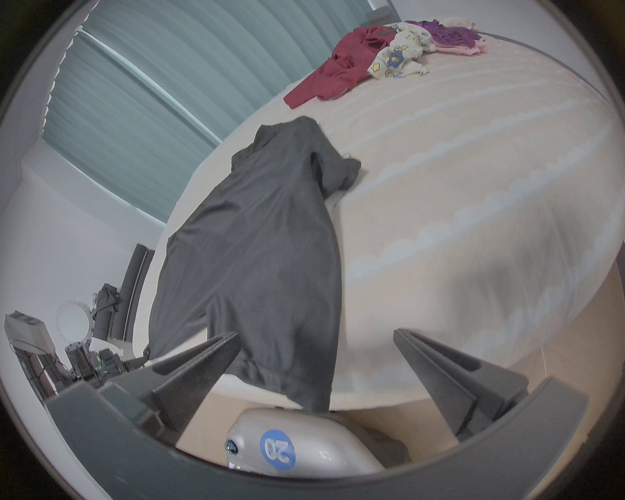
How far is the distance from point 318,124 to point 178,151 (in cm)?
190.6

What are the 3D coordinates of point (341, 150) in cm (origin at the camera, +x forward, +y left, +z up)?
(19.9, -3.9, 13.0)

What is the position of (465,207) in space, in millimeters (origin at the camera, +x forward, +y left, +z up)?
(96, -114, 32)

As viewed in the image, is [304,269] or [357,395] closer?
[357,395]

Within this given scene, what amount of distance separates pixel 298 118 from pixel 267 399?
0.452 metres

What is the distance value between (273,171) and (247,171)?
0.348 ft

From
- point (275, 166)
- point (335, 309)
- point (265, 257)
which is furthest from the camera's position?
point (275, 166)

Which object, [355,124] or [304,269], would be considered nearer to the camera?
[304,269]

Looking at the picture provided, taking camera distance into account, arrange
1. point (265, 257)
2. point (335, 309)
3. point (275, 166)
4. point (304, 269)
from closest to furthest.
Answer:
point (335, 309) → point (304, 269) → point (265, 257) → point (275, 166)

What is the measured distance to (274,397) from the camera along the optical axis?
0.400ft

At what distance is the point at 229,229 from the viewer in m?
0.259

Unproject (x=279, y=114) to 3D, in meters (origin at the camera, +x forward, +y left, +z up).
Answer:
(0.483, 0.114, 0.468)

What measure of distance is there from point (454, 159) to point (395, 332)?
0.505 ft

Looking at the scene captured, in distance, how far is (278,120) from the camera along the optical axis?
1.438 feet

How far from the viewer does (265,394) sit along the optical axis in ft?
0.419

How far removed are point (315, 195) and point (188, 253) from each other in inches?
13.42

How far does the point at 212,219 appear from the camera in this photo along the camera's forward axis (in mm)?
330

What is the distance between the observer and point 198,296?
0.760ft

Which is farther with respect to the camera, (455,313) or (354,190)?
(354,190)

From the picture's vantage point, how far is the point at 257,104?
3.757 ft

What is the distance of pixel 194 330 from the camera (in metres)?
0.204

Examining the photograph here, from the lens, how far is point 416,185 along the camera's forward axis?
0.125 metres

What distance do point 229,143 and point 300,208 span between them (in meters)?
0.920
